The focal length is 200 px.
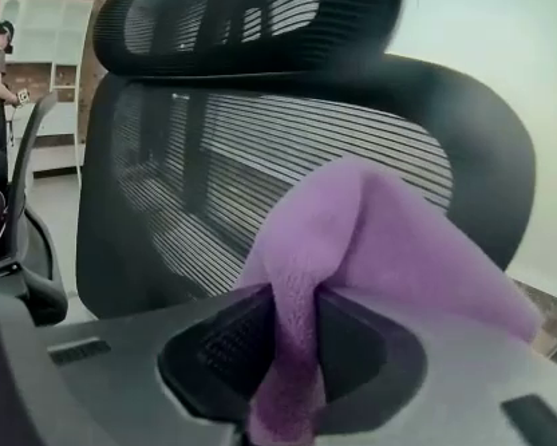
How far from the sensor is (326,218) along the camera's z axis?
0.10m

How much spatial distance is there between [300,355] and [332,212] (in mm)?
83

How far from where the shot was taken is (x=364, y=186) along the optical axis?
9.9 cm

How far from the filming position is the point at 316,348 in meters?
0.11

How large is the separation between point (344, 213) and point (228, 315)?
7.2cm

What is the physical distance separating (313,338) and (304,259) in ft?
0.15

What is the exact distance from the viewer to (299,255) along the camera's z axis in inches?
4.10

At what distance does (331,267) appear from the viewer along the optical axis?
10.2 cm

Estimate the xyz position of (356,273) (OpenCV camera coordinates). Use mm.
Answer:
(41, 28, 104)

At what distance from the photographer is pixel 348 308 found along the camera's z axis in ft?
0.27

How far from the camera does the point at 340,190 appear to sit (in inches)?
3.98

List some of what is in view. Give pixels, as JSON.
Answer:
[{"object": "cloth", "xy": [401, 236]}]

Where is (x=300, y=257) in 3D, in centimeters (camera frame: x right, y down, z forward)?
(1.1, 1.8, 10.4)

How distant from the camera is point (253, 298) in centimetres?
9.8

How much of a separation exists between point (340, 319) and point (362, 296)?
0.69 inches
